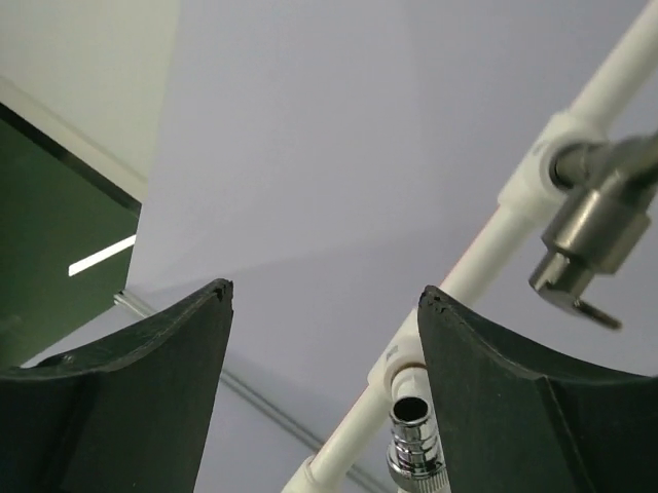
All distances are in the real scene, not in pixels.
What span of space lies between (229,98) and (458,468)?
0.650 meters

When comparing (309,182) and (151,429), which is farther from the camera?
(309,182)

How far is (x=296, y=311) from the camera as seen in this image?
80.6 centimetres

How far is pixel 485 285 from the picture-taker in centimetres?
24.4

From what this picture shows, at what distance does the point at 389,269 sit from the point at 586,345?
0.314 metres

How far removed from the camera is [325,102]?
585 mm

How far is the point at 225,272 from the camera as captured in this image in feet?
2.752

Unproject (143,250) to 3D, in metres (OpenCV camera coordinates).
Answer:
(-0.430, 0.009, 0.921)

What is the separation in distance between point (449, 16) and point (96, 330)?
40.51 inches

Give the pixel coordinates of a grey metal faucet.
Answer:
(588,227)

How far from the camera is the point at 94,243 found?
174.2 centimetres

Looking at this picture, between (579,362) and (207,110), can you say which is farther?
(207,110)

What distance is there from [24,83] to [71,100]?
0.168 m

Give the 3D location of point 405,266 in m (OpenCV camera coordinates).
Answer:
(0.122, 0.033, 0.657)

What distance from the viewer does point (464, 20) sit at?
0.472 m

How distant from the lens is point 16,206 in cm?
176.4

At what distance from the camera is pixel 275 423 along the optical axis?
0.960 meters

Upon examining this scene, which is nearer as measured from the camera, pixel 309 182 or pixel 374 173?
pixel 374 173
